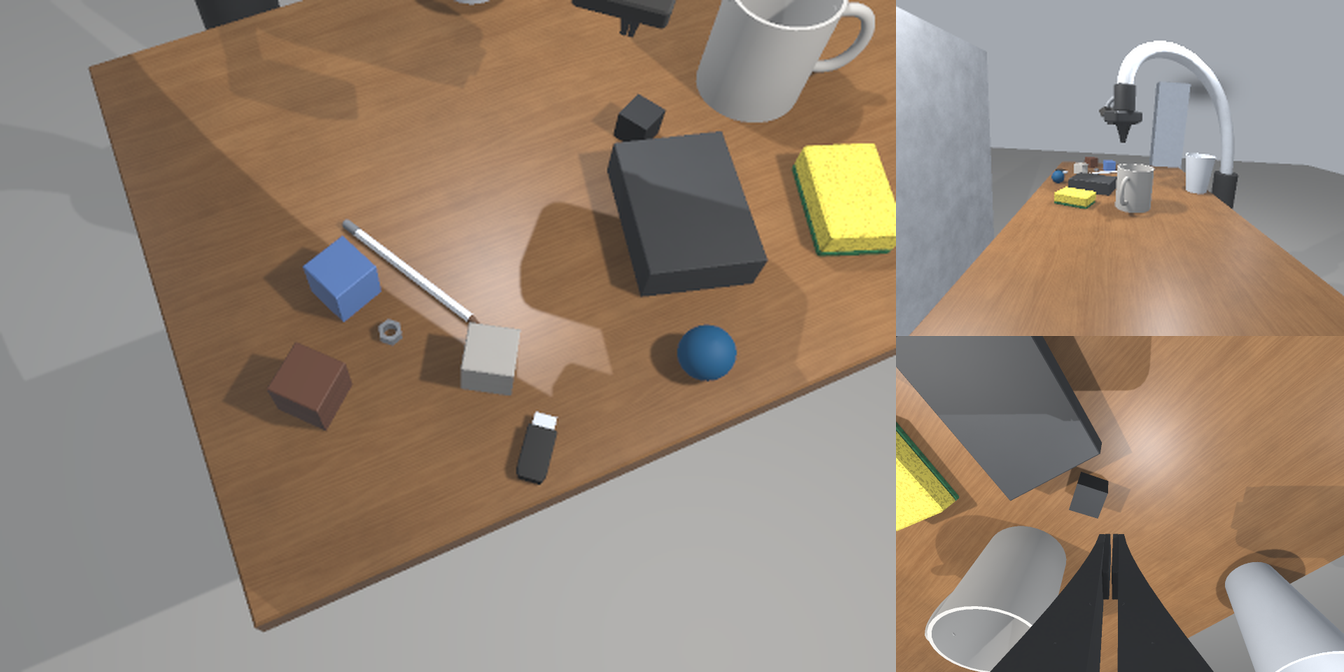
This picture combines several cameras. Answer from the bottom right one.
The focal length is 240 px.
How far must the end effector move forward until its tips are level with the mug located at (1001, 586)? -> Close to 5.9 cm.
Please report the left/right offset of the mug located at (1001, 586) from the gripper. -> From here, 8.8 cm to the left.
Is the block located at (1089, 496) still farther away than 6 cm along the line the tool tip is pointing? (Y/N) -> Y
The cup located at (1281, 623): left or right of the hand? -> I'm going with right.
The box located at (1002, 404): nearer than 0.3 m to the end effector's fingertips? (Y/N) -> Y
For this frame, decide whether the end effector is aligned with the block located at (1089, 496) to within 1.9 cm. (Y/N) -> N
